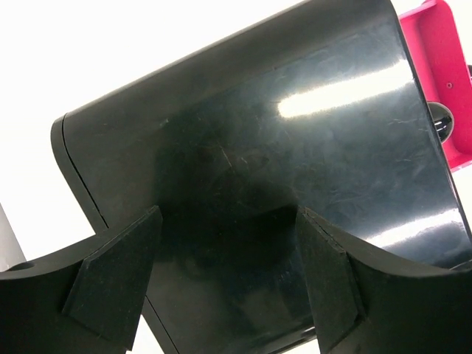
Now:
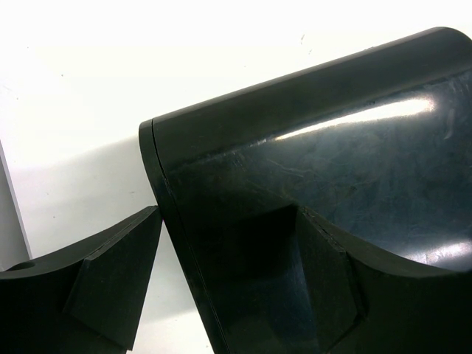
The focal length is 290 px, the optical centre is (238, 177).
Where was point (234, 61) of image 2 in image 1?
[186, 41]
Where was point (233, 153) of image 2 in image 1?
[137, 137]
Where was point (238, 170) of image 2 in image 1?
[145, 154]
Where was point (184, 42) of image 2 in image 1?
[133, 28]
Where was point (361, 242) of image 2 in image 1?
on the gripper
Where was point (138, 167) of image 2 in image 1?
hidden
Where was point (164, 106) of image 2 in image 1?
hidden
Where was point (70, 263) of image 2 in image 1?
on the gripper
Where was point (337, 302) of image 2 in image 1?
on the gripper
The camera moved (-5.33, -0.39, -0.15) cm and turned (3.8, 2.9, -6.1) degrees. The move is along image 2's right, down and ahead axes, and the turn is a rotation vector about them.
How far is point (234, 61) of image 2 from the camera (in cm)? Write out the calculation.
In image 1: (186, 41)
Lens distortion: small
Without the rotation = (186, 41) rotated by (-3.8, -2.9, 6.1) degrees = (186, 57)
Shift in x = 186 - 234 = -48 px
Pixels from centre = 186 - 238 = -52 px
Depth = (focal length · move right - pixels from centre · move ahead) / shift = (290 · (-5.33) - (-52) · (-0.15)) / (-48) = (-1545.7 - 7.8) / (-48) = -1553.5 / (-48) = 32.4 cm
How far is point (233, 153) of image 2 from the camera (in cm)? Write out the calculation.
In image 1: (137, 137)
Lens distortion: small
Without the rotation = (137, 137) rotated by (-3.8, -2.9, 6.1) degrees = (125, 144)
Shift in x = 125 - 233 = -108 px
Pixels from centre = 125 - 238 = -113 px
Depth = (focal length · move right - pixels from centre · move ahead) / shift = (290 · (-5.33) - (-113) · (-0.15)) / (-108) = (-1545.7 - 16.95) / (-108) = -1562.65 / (-108) = 14.5 cm
